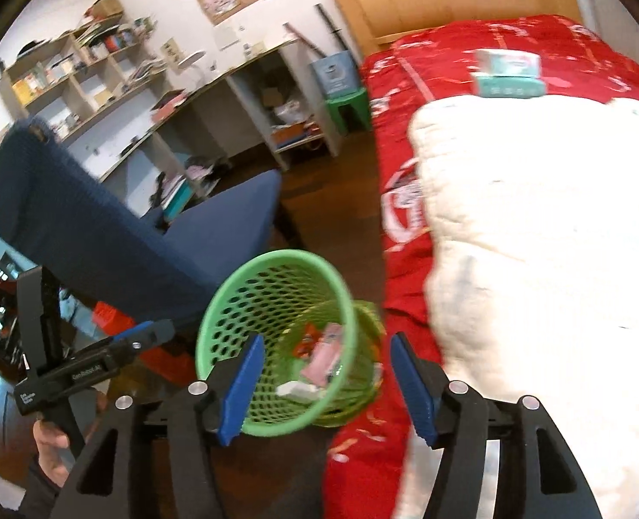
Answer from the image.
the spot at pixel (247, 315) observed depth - 46 cm
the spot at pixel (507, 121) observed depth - 27 cm
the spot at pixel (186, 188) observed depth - 178 cm
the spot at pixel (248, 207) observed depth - 61 cm
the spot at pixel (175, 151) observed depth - 185 cm
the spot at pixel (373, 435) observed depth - 20 cm
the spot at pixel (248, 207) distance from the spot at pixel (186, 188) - 150 cm
